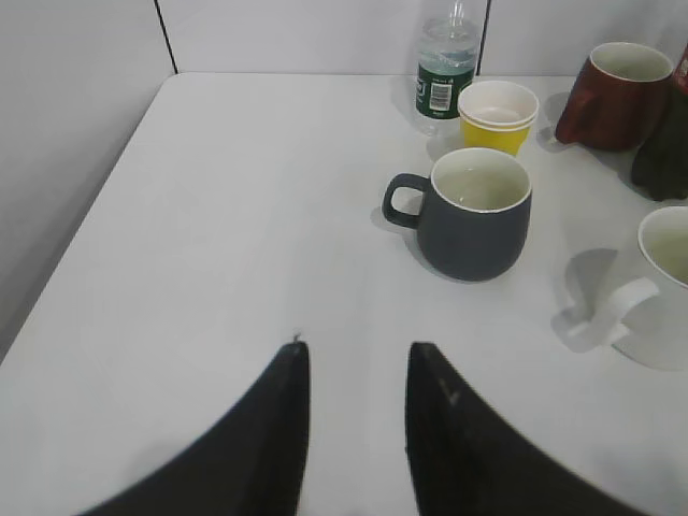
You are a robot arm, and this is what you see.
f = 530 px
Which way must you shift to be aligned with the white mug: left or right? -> Right
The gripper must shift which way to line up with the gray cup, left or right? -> Right
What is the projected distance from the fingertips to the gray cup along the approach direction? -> Approx. 26.5 centimeters
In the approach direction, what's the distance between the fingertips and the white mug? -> Approx. 21.7 centimeters
